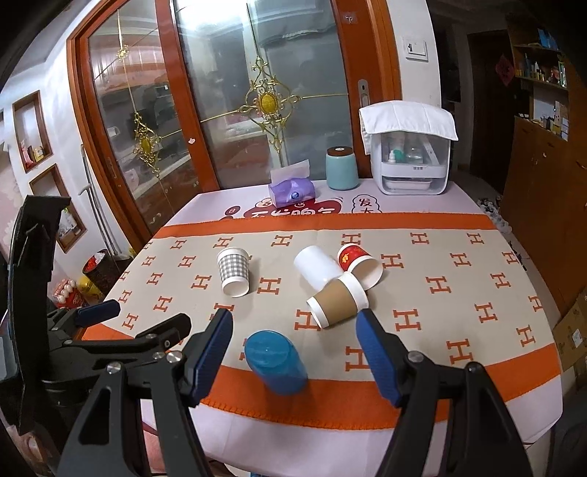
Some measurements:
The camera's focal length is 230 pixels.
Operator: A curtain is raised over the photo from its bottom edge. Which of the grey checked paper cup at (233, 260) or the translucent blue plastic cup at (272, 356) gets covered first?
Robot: The translucent blue plastic cup.
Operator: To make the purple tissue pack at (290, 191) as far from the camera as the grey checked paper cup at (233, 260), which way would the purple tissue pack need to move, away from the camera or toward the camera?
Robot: Toward the camera.
